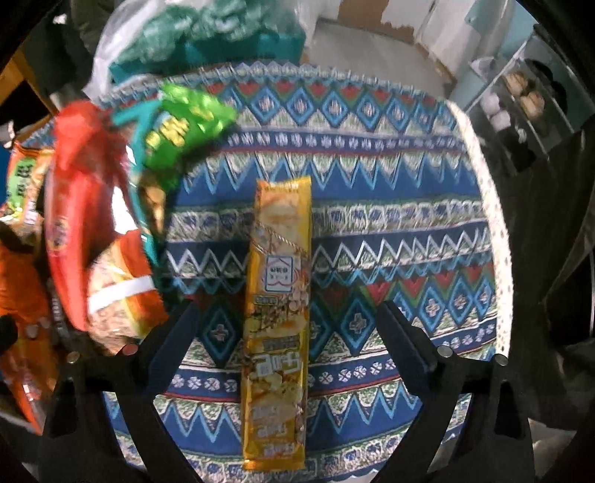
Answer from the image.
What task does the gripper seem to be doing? It seems to be reaching down to pick up the long yellow package.
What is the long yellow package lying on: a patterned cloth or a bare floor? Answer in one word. Cloth
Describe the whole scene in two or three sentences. A dark two-fingered gripper is held over a surface covered with a blue patterned cloth, with a long yellow package lying in the middle. Several colourful packages, including red, orange and green ones, are piled on the left. In the background there is a teal container with plastic bags, a patch of floor, and a rack holding what look like shoes.
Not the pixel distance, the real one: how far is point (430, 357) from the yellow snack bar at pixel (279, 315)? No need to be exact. That's roughly 0.09 meters.
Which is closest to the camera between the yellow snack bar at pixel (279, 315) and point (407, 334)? The nearer one is point (407, 334).
